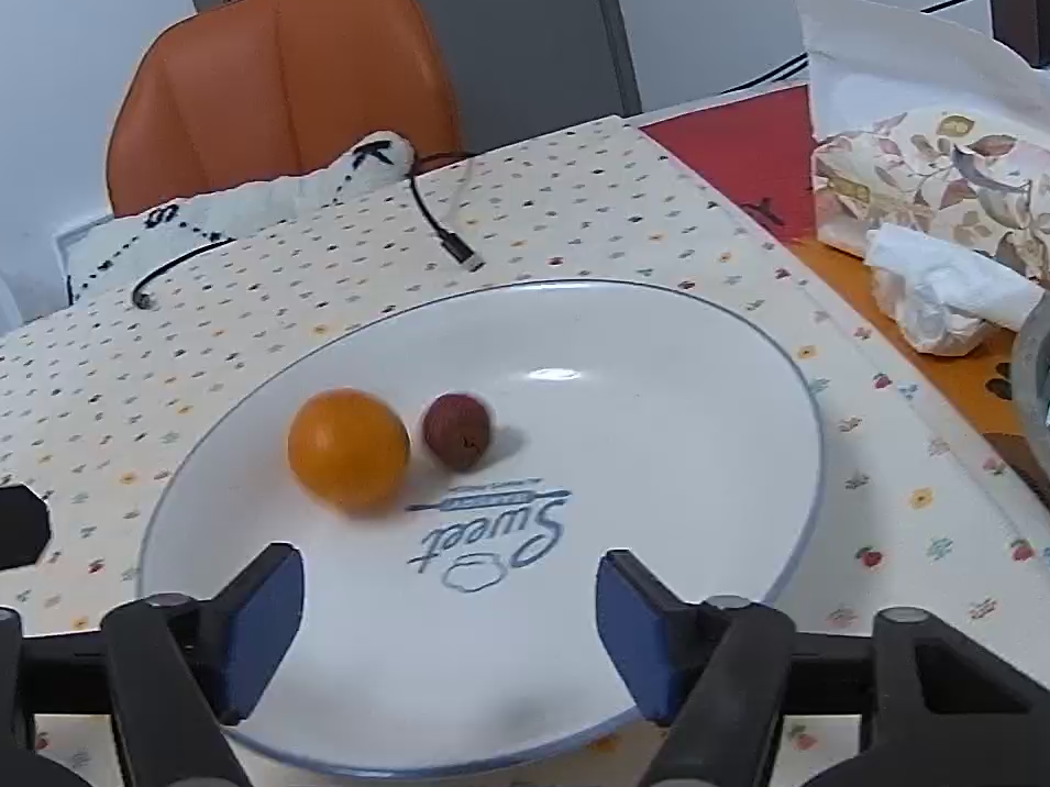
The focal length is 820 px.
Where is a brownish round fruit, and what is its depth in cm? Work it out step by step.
Position in the image: (455, 428)
Endpoints: (432, 403), (484, 454)
Span in pixels = √((484 - 432)² + (454 - 403)²) = 73 px
True span ≈ 2.5 cm
Distance from the camera = focal length · true span / span in pixels = 820 · 2.5 / 73 = 28.1 cm
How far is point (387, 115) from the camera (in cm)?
89.5
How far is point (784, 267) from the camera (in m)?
0.343
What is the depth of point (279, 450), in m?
0.300
